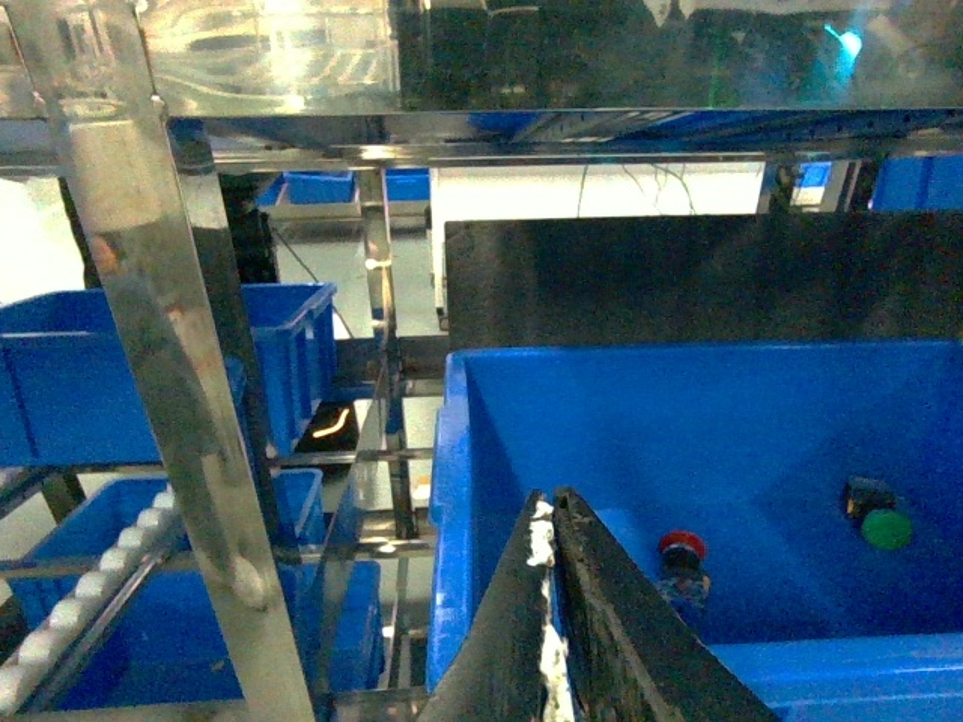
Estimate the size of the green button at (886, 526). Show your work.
Real size: about 3.4 cm
Endpoints: (886, 510), (886, 549)
Size in the image = 549 - 510 = 39 px
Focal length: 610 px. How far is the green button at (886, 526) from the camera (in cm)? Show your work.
Depth = focal length * real size / size in the image = 610 * 3.4 / 39 = 53.2 cm
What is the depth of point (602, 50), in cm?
17.2
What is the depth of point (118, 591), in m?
0.520
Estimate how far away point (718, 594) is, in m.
0.480
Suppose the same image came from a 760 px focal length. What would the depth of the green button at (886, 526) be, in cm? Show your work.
Depth = focal length * real size / size in the image = 760 * 3.4 / 39 = 66.3 cm
